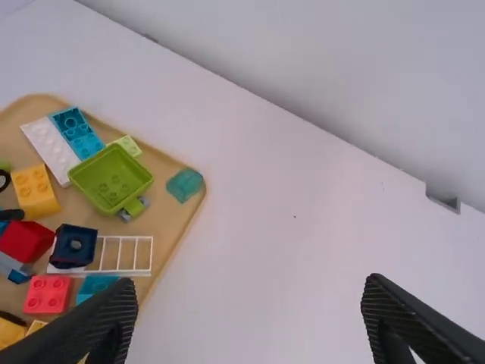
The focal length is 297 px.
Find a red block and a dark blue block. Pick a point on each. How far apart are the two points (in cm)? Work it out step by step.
Red block: at (48, 294), depth ≈ 27.0 cm
Dark blue block: at (72, 246), depth ≈ 27.1 cm
Gap across the image ≈ 5.0 cm
Depth gap = 27.1 − 27.0 = 0.1 cm
Distance = √(gap across the image² + depth gap²) = √(5.0² + 0.1²) = 5.0 cm
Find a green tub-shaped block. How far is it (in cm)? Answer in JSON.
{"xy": [111, 180], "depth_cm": 33.6}
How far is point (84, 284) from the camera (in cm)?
28.0
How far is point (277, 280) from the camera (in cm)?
35.6
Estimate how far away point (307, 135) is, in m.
0.489
